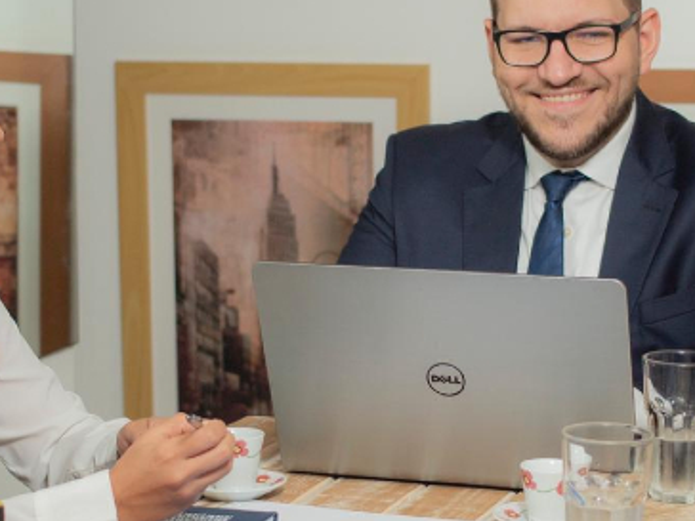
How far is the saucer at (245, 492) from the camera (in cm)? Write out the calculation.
Edge pixels: (207, 499), (286, 476)
Physical span ≈ 9.9 cm
Span in the image = √((286 − 207)² + (499 − 476)²) = 82 px
Focal length ≈ 1470 px
Distance = focal length × physical span / span in the image = 1470 × 9.9 / 82 = 177.5 cm
